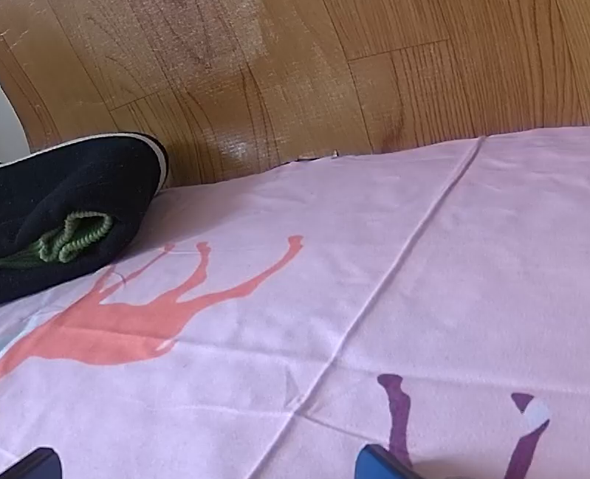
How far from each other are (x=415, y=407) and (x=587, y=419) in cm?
5.5

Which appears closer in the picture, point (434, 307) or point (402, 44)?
point (434, 307)

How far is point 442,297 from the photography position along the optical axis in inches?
8.03

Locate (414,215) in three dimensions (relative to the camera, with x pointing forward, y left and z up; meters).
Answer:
(0.269, -0.059, 0.013)

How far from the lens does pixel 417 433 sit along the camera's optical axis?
15.2cm

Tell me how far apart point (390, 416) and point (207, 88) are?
316 millimetres

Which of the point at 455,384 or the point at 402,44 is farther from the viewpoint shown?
the point at 402,44

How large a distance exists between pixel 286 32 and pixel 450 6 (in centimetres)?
11.9

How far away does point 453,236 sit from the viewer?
23.9 centimetres

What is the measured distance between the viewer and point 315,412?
7.09 inches

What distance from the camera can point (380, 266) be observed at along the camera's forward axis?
24.2 centimetres

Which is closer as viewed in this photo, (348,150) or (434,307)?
(434,307)

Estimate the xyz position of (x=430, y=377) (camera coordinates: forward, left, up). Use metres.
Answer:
(0.171, -0.045, -0.043)

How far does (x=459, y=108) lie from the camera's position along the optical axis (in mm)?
384

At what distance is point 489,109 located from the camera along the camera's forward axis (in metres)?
0.379

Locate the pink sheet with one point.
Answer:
[477, 309]

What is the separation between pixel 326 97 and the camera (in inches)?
15.92

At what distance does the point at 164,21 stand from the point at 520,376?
1.137ft
